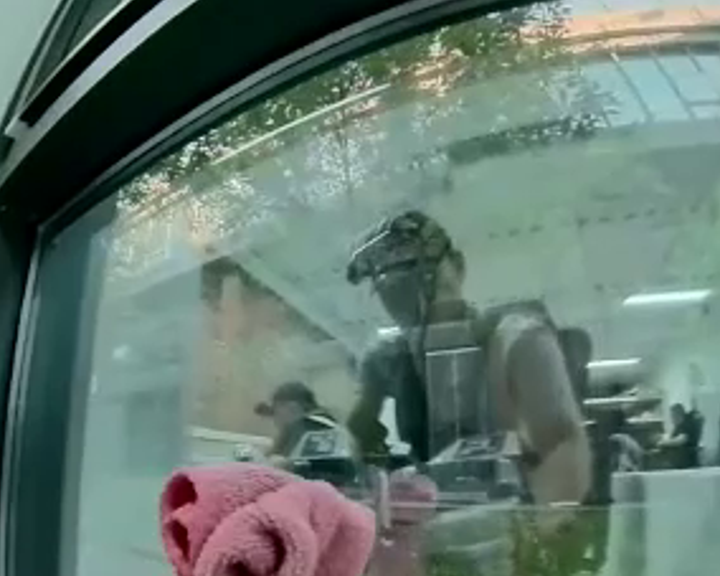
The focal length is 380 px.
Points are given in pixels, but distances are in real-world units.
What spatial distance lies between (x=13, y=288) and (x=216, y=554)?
0.486m

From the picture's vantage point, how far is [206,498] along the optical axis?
0.080 meters

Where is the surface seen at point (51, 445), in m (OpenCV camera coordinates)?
(-0.372, 0.175, 0.337)

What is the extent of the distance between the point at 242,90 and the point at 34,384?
1.310ft

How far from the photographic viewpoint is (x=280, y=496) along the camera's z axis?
0.086 meters

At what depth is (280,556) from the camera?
75mm

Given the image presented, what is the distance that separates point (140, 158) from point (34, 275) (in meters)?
0.219

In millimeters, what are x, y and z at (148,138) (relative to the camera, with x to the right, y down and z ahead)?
(-190, -157, 342)

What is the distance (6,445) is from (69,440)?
89 millimetres

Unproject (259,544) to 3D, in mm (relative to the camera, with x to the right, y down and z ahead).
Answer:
(-21, 59, 74)

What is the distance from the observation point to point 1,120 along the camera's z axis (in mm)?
401

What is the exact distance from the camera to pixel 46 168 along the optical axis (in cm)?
33.7

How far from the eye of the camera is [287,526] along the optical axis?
7.9 cm

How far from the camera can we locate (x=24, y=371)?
0.333 metres

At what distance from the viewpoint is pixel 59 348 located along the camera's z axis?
0.389 m

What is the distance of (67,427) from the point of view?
1.198 ft
